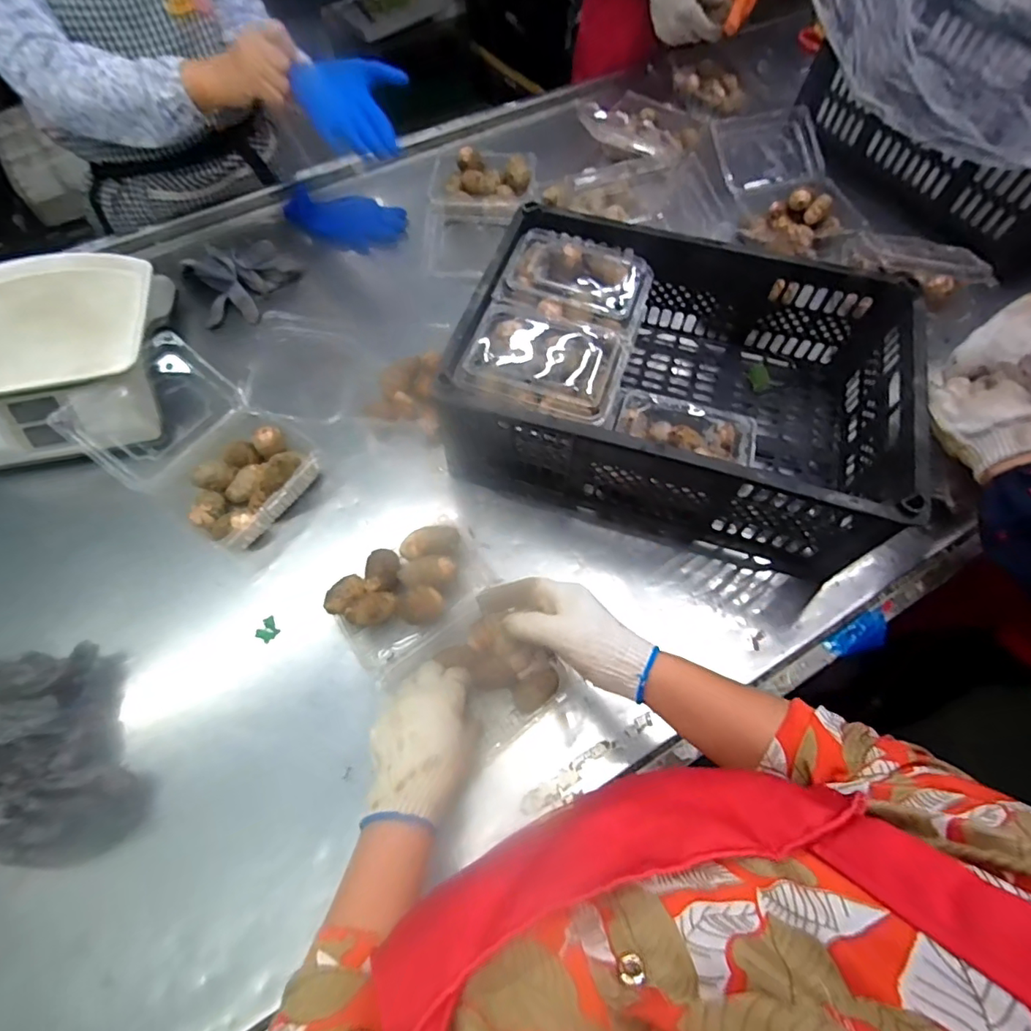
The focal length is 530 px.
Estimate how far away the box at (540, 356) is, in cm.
58.3
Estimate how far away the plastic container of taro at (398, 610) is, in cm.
59.6
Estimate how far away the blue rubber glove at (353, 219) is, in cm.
87.8
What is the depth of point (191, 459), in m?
0.595
